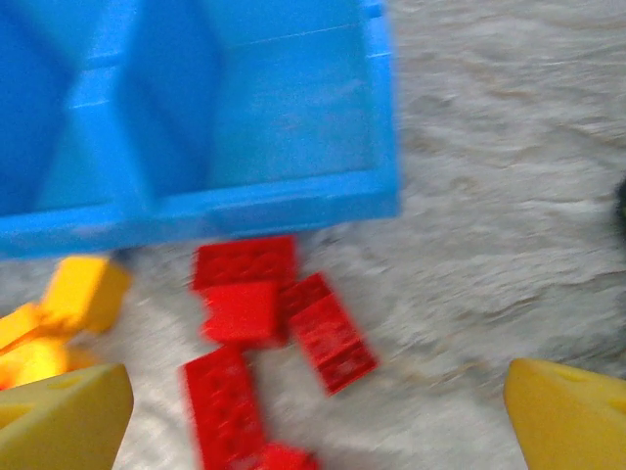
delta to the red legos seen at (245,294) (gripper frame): Left by 40 millimetres, down by 51 millimetres and forward by 112 millimetres.
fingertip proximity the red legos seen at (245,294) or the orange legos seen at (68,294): The red legos.
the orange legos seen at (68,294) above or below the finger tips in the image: Above.
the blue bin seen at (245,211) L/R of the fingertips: Left.
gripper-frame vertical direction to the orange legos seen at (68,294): Down.
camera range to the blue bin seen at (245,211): 224 millimetres.
